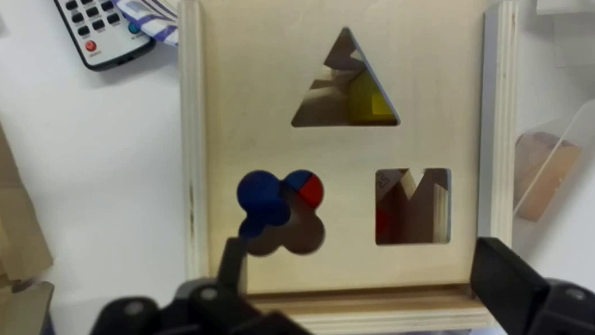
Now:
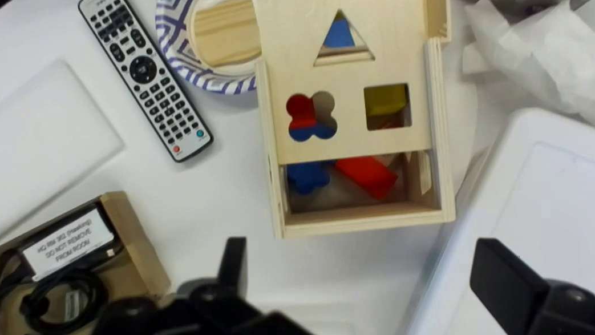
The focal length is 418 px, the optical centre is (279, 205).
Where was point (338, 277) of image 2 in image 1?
hidden
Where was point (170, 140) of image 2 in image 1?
[83, 30]
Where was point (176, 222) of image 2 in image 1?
[76, 169]
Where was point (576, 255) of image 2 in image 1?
out of view
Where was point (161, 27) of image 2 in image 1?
out of view
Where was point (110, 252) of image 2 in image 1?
out of view
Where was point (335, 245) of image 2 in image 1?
hidden
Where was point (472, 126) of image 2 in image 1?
[531, 96]
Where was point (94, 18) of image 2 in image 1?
out of view
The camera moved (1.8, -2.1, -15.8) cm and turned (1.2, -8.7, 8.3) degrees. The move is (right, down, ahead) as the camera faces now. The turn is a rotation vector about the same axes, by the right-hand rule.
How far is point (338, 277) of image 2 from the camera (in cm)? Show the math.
Match in image 1: hidden, so can't triangulate
Depth: about 46.2 cm
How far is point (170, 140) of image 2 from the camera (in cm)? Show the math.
Match in image 1: (83, 30)
Lens distortion: small
With the camera's turn undone = (83, 30) rotated by (-1.2, 8.7, -8.3) degrees = (136, 74)
Parallax in y = 74 - 140 = -66 px
Pixels from centre = 74 - 205 = -131 px
Depth = (focal length * move down - pixels from centre * move ahead) / parallax = (418 * (-2.1) - (-131) * (-15.8)) / (-66) = (-877.8 - 2069.8) / (-66) = -2947.6 / (-66) = 44.7 cm
